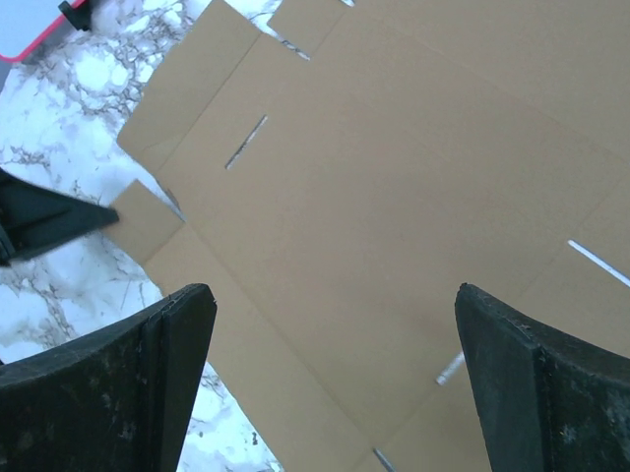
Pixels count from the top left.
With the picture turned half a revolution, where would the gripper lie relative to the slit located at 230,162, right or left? left
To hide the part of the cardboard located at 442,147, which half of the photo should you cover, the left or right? right
